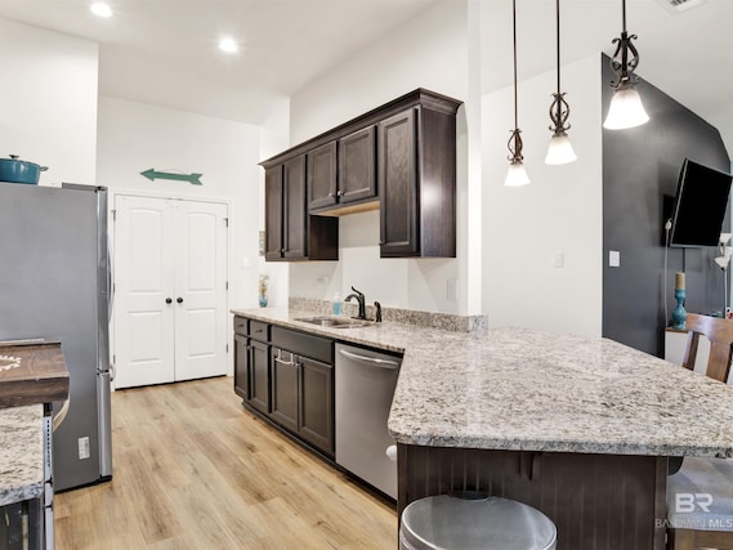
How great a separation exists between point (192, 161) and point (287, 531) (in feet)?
13.7

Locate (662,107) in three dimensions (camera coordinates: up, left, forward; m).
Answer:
(1.60, -2.82, 4.36)

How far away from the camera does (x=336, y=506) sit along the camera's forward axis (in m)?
2.38

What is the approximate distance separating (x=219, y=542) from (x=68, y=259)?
5.61ft

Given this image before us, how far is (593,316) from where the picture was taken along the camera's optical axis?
3.55 meters

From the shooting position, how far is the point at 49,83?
3263 millimetres

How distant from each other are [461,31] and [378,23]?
30.6 inches

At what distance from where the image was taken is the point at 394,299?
328cm

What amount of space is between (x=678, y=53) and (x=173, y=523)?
4728mm

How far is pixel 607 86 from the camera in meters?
3.59

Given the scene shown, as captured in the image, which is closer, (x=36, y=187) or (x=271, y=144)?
(x=36, y=187)

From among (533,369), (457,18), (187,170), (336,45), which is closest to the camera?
(533,369)

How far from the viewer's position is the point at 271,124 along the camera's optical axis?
17.7 ft

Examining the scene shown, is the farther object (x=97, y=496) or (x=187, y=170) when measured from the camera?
(x=187, y=170)

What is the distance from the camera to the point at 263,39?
3.47 metres

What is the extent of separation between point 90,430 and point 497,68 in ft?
13.2

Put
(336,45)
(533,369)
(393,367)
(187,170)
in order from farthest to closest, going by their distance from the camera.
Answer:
(187,170) → (336,45) → (393,367) → (533,369)

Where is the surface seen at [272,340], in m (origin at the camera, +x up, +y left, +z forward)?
(-0.50, 0.72, 3.36)

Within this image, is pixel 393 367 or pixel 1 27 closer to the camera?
pixel 393 367

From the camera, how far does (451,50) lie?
2.85 meters

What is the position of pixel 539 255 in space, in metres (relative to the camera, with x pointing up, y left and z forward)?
(0.17, -1.50, 3.96)

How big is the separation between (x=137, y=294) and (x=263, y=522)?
322 cm

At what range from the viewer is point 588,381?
149 centimetres
